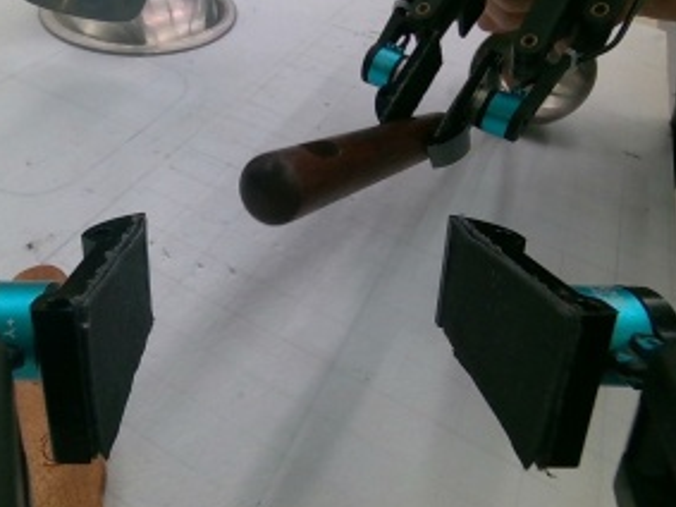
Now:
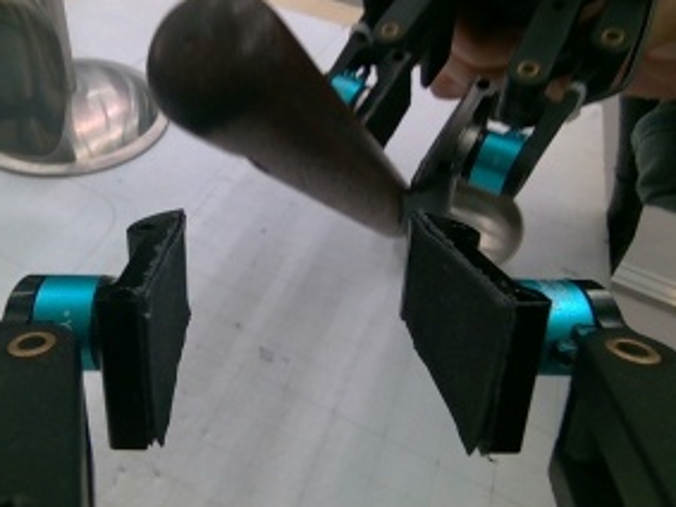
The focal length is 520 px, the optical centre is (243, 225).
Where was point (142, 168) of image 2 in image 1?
[210, 53]
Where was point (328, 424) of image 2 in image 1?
[391, 247]
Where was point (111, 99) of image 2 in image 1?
[175, 3]
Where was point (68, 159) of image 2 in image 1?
[141, 42]
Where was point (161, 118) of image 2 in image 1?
[229, 17]
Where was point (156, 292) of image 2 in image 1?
on the gripper
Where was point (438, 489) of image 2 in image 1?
hidden
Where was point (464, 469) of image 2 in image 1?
hidden
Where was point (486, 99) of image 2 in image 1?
moved
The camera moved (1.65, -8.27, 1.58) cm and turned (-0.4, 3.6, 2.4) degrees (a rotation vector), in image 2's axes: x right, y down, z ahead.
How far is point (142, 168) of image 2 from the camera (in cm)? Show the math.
Match in image 1: (210, 53)
Lens distortion: small
With the camera's turn undone = (210, 53) rotated by (0.4, -3.6, -2.4) degrees = (170, 50)
Shift in y = 50 − 168 = -118 px
Pixels from centre = 50 − 225 = -175 px
Depth = (focal length × move down − pixels from centre × move ahead) ÷ shift = (520 × (-8.27) − (-175) × 1.58) ÷ (-118) = (-4300.4 − (-276.5)) ÷ (-118) = -4023.9 ÷ (-118) = 34.1 cm
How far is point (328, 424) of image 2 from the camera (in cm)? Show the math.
Match in image 1: (391, 247)
Lens distortion: small
With the camera's turn undone = (391, 247) rotated by (0.4, -3.6, -2.4) degrees = (357, 238)
Shift in y = 238 − 424 = -186 px
Pixels from centre = 238 − 225 = 13 px
Depth = (focal length × move down − pixels from centre × move ahead) ÷ shift = (520 × (-8.27) − 13 × 1.58) ÷ (-186) = (-4300.4 − 20.54) ÷ (-186) = -4320.94 ÷ (-186) = 23.2 cm
